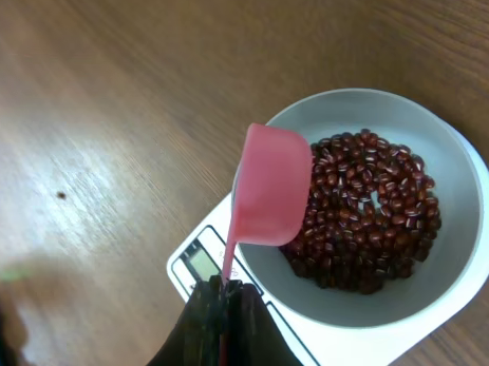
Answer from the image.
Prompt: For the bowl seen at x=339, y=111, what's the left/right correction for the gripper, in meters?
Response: It comes to 0.06 meters right.

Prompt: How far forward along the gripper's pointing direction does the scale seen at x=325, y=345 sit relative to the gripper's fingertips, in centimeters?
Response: Around 8 centimeters forward.

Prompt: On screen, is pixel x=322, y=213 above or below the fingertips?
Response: Pixel x=322, y=213 appears above the fingertips in the picture.

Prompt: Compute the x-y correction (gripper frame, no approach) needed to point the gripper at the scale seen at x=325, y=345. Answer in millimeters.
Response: Go 60 millimeters right and 121 millimeters down.

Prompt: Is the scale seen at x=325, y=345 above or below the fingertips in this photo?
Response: In the photo, the scale seen at x=325, y=345 is below the fingertips.

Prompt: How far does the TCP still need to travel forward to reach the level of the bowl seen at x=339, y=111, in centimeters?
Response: That'd be 12 centimeters.

